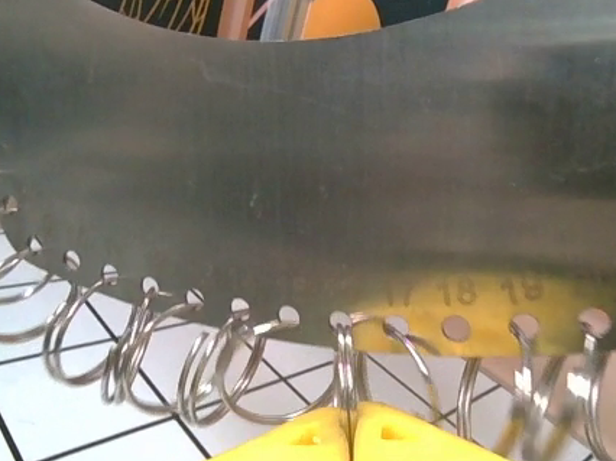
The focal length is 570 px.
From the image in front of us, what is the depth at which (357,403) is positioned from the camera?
0.292ft

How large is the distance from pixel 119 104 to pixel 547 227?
75 mm

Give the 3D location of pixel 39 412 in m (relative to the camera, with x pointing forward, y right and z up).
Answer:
(0.383, -0.176, -0.120)

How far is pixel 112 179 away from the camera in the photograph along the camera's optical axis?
0.108m

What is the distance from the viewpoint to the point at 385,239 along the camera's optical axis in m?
0.089

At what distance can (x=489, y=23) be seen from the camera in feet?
0.249

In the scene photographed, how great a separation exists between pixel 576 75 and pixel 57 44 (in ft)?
0.290

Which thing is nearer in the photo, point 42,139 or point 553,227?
point 553,227

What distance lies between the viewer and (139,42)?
99mm

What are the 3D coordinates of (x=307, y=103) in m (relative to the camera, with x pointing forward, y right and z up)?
(0.089, 0.000, 0.020)

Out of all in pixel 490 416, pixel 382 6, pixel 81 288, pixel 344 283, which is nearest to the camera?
pixel 344 283

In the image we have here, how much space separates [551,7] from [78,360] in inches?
17.29

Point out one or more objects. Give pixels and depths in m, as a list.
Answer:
- plate [383, 151]: 0.086 m

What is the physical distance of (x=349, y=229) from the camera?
91mm

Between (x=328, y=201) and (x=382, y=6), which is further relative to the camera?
(x=382, y=6)

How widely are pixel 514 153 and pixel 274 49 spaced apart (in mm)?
40

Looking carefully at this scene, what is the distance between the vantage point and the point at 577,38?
7.2 cm

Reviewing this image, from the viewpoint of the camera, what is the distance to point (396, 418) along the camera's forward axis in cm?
8.3
